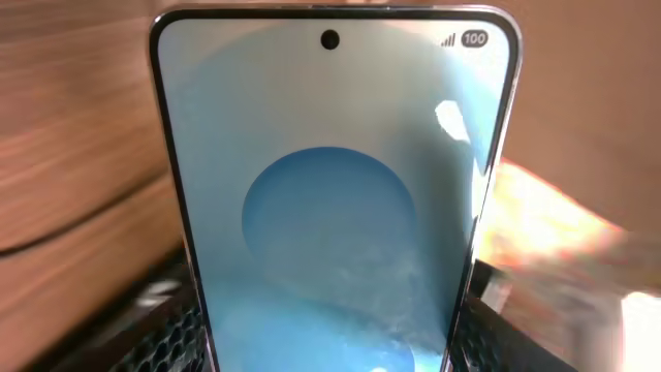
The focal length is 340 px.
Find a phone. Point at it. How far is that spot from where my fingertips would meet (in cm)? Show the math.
Where the fingertips would meet: pixel (327, 305), depth ≈ 9.5 cm
Phone: pixel (334, 104), depth ≈ 7.0 cm
Forward = object depth - fingertip depth = 7.0 - 9.5 = -2.5 cm
Right of the fingertips ≈ 0.2 cm
Down from the fingertips ≈ -5.1 cm
Straight-line distance = √(forward² + right² + down²) = √((-2.5)² + 0.2² + (-5.1)²) = 5.7 cm
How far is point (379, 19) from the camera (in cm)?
6.3
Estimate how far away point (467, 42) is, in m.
0.066
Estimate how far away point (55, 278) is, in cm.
24.6
